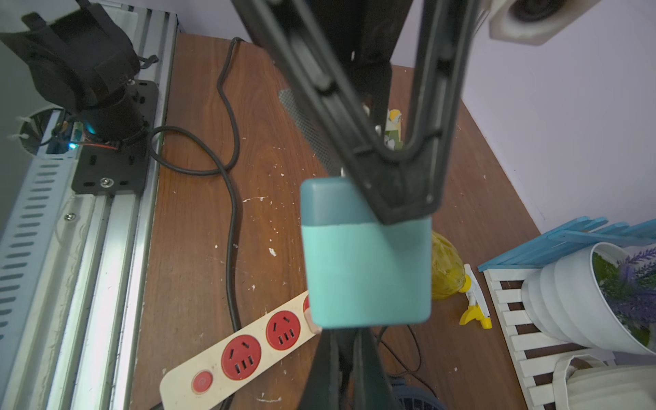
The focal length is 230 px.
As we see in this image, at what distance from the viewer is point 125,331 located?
251mm

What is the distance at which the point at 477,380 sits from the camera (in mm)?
314

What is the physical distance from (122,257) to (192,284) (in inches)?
3.57

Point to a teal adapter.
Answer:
[366,270]

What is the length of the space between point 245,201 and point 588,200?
0.634 meters

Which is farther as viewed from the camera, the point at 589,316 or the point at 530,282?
the point at 530,282

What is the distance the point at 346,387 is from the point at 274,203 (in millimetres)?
316

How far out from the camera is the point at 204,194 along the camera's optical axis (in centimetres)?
33.8

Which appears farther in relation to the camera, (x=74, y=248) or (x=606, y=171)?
(x=606, y=171)

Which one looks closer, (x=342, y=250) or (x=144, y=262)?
(x=342, y=250)

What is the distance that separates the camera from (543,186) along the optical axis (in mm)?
508

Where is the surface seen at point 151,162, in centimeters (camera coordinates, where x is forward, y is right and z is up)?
(34.0, -28.0, 6.2)

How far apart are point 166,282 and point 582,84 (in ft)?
2.490

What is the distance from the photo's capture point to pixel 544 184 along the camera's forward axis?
19.88 inches

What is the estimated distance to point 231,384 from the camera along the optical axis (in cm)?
22.2

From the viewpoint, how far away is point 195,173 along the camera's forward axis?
13.46 inches

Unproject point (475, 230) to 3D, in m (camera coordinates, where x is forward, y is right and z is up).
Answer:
(0.439, 0.260, -0.042)

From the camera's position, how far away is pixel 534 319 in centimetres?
35.8
